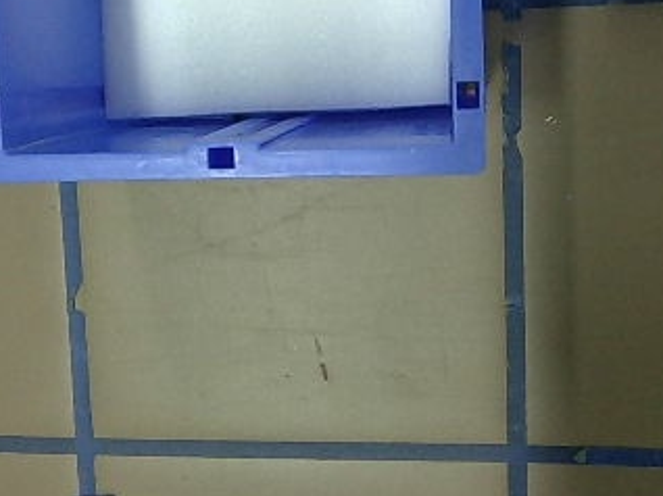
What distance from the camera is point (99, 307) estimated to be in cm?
53.7

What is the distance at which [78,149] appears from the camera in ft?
1.290

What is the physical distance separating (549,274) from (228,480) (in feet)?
0.688

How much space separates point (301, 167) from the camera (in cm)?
36.5

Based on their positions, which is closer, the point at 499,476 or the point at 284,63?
the point at 284,63

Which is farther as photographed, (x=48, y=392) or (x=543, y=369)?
(x=48, y=392)

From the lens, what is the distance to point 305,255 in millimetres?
513

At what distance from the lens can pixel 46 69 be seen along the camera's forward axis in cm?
41.6

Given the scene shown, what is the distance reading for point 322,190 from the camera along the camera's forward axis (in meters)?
0.504

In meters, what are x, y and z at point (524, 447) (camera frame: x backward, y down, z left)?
(-0.515, 0.104, -0.101)

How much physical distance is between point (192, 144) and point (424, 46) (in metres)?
0.134

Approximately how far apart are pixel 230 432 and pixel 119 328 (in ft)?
0.274

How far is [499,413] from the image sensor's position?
1.684 feet

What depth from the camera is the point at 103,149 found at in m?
0.392

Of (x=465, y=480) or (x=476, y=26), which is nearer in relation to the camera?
(x=476, y=26)

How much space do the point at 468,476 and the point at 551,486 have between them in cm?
4.3

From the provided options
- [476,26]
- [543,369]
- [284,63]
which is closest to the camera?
[476,26]

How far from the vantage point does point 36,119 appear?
16.10 inches

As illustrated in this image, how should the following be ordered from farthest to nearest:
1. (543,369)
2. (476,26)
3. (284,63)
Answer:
(543,369), (284,63), (476,26)

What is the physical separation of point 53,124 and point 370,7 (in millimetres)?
155

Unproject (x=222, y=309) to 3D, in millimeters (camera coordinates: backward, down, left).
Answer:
(-526, 33, 59)

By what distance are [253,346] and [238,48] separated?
164 mm

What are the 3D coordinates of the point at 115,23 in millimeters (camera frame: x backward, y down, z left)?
(-467, -110, 106)
